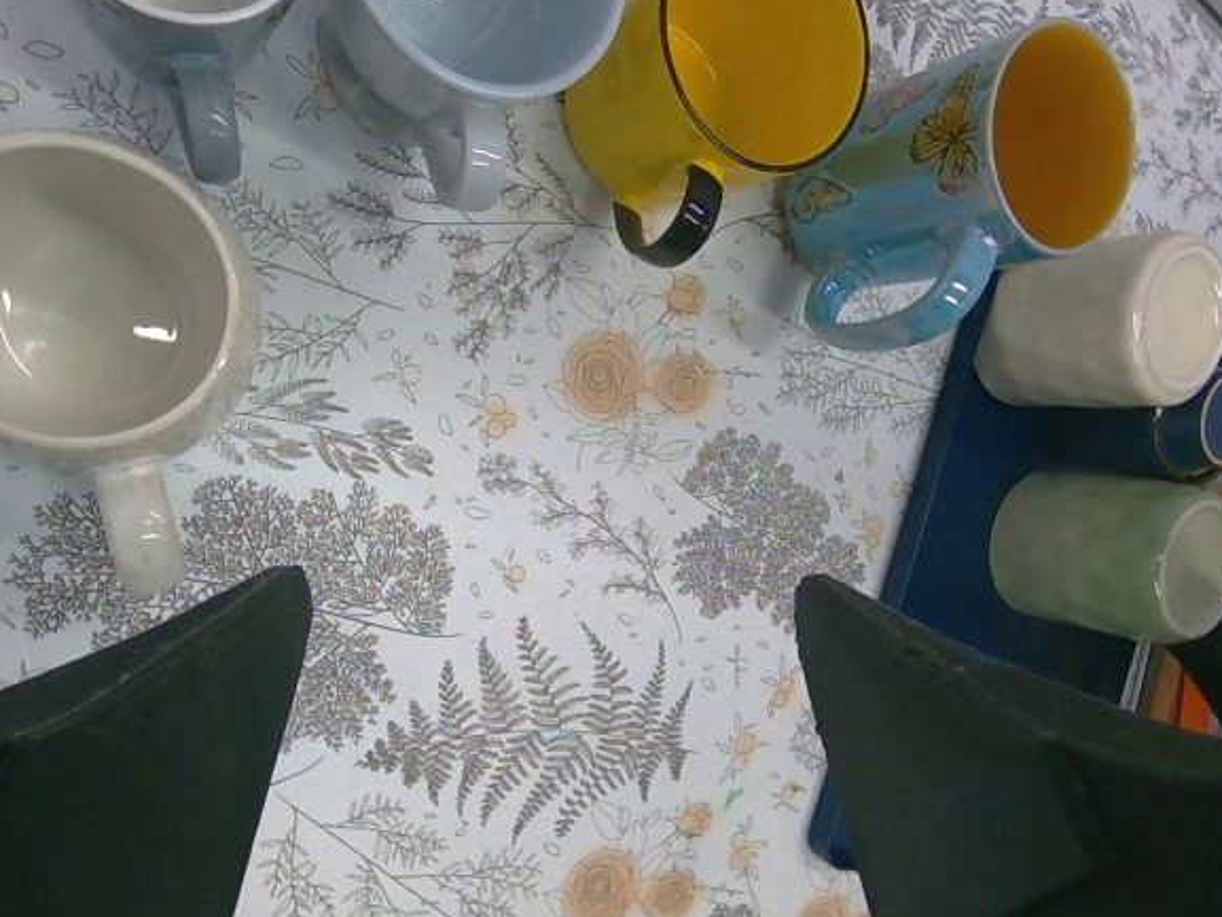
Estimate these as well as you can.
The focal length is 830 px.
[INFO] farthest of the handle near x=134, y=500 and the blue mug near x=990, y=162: The blue mug.
